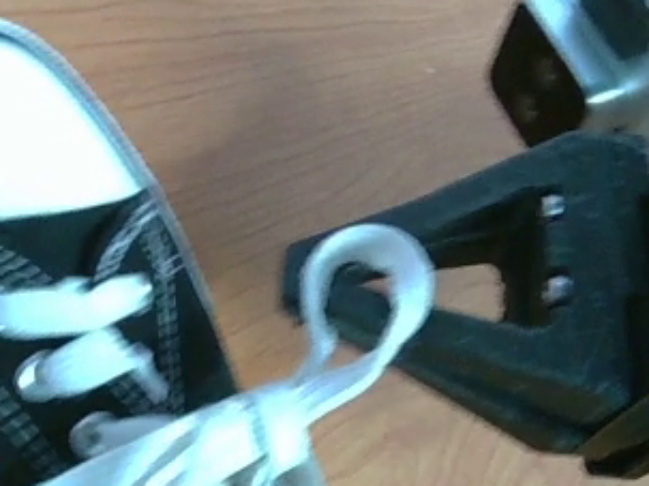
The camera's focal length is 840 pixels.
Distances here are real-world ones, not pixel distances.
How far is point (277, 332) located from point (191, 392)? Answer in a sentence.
A string stretched from point (277, 332) to point (191, 392) would measure 2.7 in.
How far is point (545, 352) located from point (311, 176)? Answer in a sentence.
A string stretched from point (545, 352) to point (311, 176) would measure 5.5 in.
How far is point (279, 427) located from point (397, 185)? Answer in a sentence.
A string stretched from point (279, 427) to point (397, 185) would measure 7.4 in.
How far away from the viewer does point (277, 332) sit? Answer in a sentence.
From the lens, point (277, 332) is about 10.4 in away.
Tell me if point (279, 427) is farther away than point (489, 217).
No
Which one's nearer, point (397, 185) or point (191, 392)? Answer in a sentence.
Between point (397, 185) and point (191, 392), the one closer to the camera is point (191, 392).
